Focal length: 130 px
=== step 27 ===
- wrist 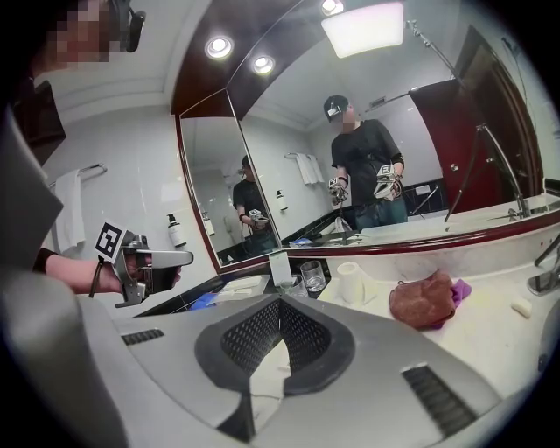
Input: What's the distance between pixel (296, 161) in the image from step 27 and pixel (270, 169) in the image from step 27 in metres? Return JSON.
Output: {"answer_m": 0.45}
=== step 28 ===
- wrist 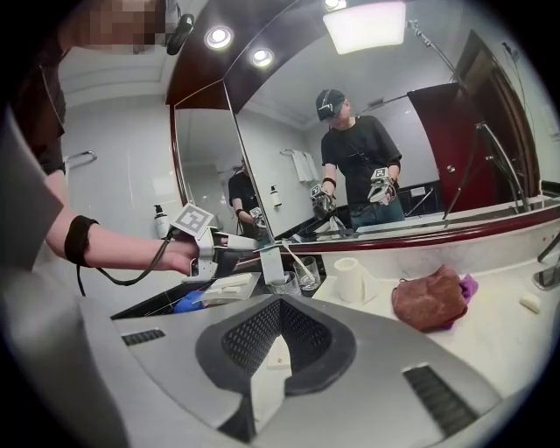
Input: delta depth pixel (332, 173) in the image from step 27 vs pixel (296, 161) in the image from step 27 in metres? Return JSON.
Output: {"answer_m": 0.30}
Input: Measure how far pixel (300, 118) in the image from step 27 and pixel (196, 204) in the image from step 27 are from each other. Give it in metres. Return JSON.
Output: {"answer_m": 1.67}
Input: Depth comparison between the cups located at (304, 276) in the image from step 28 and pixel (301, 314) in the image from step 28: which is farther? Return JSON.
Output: {"answer": "cups located at (304, 276) in the image from step 28"}
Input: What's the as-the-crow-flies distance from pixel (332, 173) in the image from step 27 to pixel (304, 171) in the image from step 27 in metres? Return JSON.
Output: {"answer_m": 0.55}
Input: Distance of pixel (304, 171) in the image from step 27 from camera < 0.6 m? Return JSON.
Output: {"answer": false}
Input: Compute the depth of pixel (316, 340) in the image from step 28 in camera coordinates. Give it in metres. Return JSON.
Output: {"answer_m": 0.06}
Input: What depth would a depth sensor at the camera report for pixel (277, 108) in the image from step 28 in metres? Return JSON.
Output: {"answer_m": 1.19}
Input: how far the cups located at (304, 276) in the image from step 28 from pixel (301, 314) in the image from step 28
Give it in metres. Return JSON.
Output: {"answer_m": 0.36}
